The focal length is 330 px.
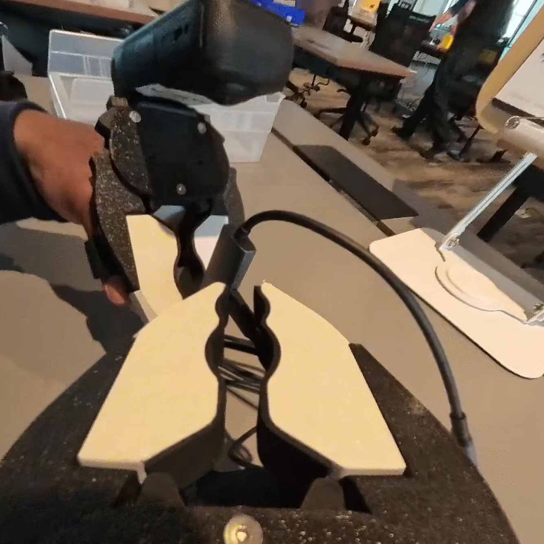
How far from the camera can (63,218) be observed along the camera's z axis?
22.6 cm

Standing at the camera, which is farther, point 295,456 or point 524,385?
point 524,385

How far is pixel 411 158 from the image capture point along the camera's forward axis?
11.674 ft

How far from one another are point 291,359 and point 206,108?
17.84 inches

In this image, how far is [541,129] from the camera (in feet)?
1.282

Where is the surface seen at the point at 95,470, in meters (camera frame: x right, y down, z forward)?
(-0.034, 0.038, 0.055)

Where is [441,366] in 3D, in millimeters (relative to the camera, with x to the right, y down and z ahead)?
(76, 44, 153)

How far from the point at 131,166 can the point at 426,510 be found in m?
0.184

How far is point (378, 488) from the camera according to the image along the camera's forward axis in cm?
5.9

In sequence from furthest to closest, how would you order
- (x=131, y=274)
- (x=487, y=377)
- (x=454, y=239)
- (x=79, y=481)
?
(x=454, y=239), (x=487, y=377), (x=131, y=274), (x=79, y=481)

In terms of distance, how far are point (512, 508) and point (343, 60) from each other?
2.500m

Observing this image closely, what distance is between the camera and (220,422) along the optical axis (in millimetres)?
69

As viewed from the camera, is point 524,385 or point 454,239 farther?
point 454,239

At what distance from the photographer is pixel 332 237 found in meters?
0.142

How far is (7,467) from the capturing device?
0.174ft

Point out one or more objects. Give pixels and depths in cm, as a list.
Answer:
- tabletop (336, 267): 40.1 cm

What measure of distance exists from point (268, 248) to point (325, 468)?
1.113 ft

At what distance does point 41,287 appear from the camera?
261 millimetres
